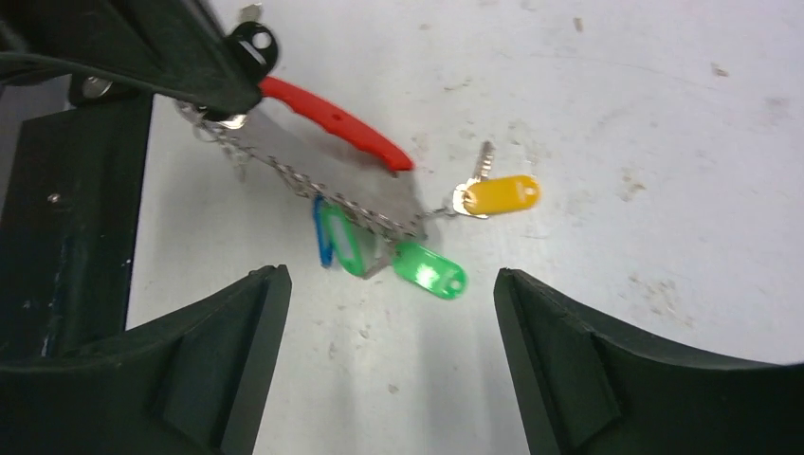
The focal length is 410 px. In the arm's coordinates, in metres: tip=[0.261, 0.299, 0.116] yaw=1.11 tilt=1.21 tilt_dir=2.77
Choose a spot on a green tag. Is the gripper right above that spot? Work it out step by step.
Green tag: pixel (423, 267)
Going straight down, the gripper lands at: (430, 313)
Error right in the image ≈ -0.003 m
Error up in the image ≈ 0.027 m
Image right, in the arm's axes = (cos(yaw), sin(yaw)) = (cos(1.11), sin(1.11)) = (0.445, 0.896)
Image up, in the arm's axes = (-sin(yaw), cos(yaw)) = (-0.896, 0.445)
Move = error right × image right + error up × image up = -0.003 × (0.445, 0.896) + 0.027 × (-0.896, 0.445) = (-0.026, 0.009) m
Target = tip + move = (0.261, 0.299) + (-0.026, 0.009) = (0.235, 0.308) m
Length of the move = √((-0.026)² + 0.009²) = 0.028 m
Lined up (within 0.02 m)? 0.028 ≥ 0.02, so no
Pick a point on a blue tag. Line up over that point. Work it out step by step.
Blue tag: pixel (325, 244)
Going straight down, the gripper lands at: (430, 313)
Error right in the image ≈ -0.067 m
Error up in the image ≈ 0.044 m
Image right, in the arm's axes = (cos(yaw), sin(yaw)) = (cos(1.11), sin(1.11)) = (0.445, 0.896)
Image up, in the arm's axes = (-sin(yaw), cos(yaw)) = (-0.896, 0.445)
Move = error right × image right + error up × image up = -0.067 × (0.445, 0.896) + 0.044 × (-0.896, 0.445) = (-0.069, -0.040) m
Target = tip + move = (0.261, 0.299) + (-0.069, -0.040) = (0.192, 0.259) m
Length of the move = √((-0.069)² + (-0.040)²) = 0.080 m
Lined up to begin with (within 0.02 m)? 0.080 ≥ 0.02, so no
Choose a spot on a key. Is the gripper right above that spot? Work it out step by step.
Key: pixel (486, 151)
Going straight down, the gripper lands at: (430, 313)
Error right in the image ≈ 0.040 m
Error up in the image ≈ 0.105 m
Image right, in the arm's axes = (cos(yaw), sin(yaw)) = (cos(1.11), sin(1.11)) = (0.445, 0.896)
Image up, in the arm's axes = (-sin(yaw), cos(yaw)) = (-0.896, 0.445)
Move = error right × image right + error up × image up = 0.040 × (0.445, 0.896) + 0.105 × (-0.896, 0.445) = (-0.076, 0.083) m
Target = tip + move = (0.261, 0.299) + (-0.076, 0.083) = (0.185, 0.382) m
Length of the move = √((-0.076)² + 0.083²) = 0.113 m
Lined up (within 0.02 m)? 0.113 ≥ 0.02, so no
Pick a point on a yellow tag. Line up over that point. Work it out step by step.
Yellow tag: pixel (501, 194)
Going straight down, the gripper lands at: (430, 313)
Error right in the image ≈ 0.046 m
Error up in the image ≈ 0.071 m
Image right, in the arm's axes = (cos(yaw), sin(yaw)) = (cos(1.11), sin(1.11)) = (0.445, 0.896)
Image up, in the arm's axes = (-sin(yaw), cos(yaw)) = (-0.896, 0.445)
Move = error right × image right + error up × image up = 0.046 × (0.445, 0.896) + 0.071 × (-0.896, 0.445) = (-0.043, 0.073) m
Target = tip + move = (0.261, 0.299) + (-0.043, 0.073) = (0.218, 0.372) m
Length of the move = √((-0.043)² + 0.073²) = 0.085 m
Lined up to begin with (within 0.02 m)? 0.085 ≥ 0.02, so no
